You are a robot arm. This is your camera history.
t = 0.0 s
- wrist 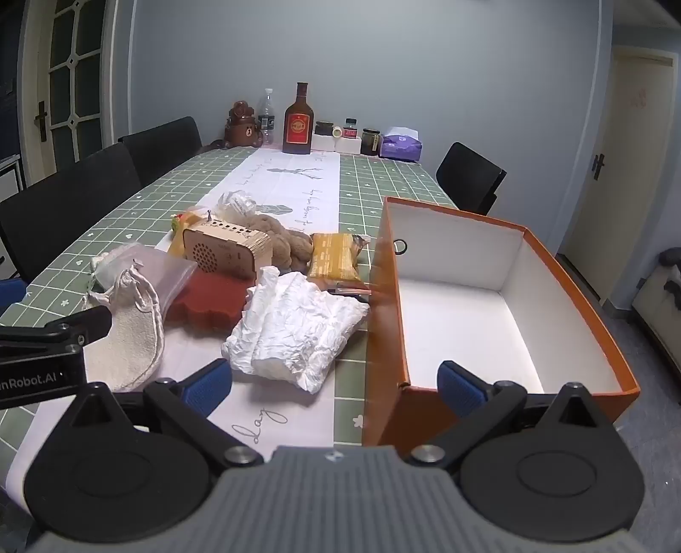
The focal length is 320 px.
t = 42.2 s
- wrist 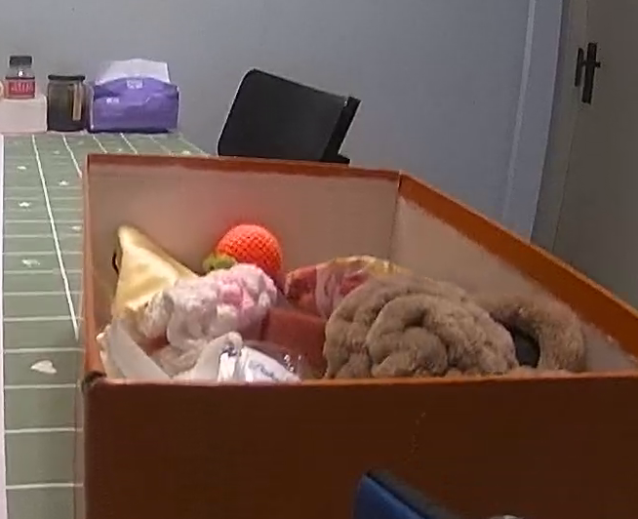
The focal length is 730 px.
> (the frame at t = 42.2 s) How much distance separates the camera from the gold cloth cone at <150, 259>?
40.9 centimetres
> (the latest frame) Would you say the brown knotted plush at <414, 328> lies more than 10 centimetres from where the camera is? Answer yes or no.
yes
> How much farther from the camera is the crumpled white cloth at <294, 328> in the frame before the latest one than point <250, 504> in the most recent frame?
10.4 centimetres
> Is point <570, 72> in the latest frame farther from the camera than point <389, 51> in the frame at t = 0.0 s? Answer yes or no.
yes
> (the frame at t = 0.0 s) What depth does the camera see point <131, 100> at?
99.5 centimetres
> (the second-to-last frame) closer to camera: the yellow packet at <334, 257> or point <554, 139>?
the yellow packet at <334, 257>
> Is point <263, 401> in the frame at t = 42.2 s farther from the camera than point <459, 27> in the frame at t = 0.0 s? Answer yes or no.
no
